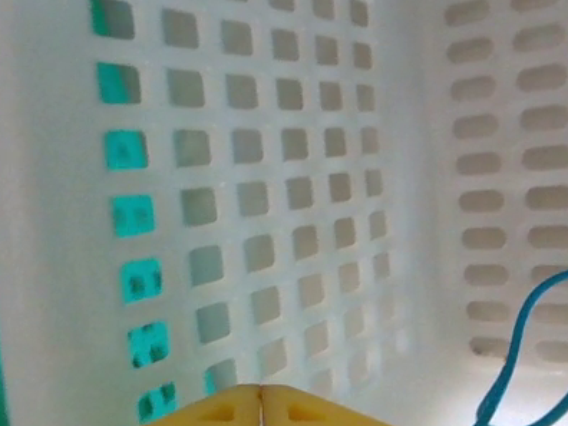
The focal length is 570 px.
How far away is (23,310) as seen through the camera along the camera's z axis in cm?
7.8

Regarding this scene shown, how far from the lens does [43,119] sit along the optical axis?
0.081m

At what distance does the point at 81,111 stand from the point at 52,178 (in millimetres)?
12

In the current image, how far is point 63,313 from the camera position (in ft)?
0.265

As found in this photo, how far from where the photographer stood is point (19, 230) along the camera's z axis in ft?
0.253

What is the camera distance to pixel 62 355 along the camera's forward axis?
0.080 m

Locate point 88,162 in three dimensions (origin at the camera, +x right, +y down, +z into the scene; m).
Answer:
(-0.031, -0.008, 0.086)

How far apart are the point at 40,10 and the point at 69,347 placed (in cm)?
5.0

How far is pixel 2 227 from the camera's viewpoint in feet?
0.252

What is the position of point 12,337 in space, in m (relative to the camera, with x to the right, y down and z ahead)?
(-0.038, 0.018, 0.078)

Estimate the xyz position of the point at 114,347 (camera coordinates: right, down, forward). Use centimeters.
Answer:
(-2.7, 2.1, 8.8)

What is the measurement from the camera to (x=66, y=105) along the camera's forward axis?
3.30 inches

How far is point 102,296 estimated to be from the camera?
8.7 cm

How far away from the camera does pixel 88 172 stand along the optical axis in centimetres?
8.6

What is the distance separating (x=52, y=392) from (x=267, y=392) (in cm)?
3.1
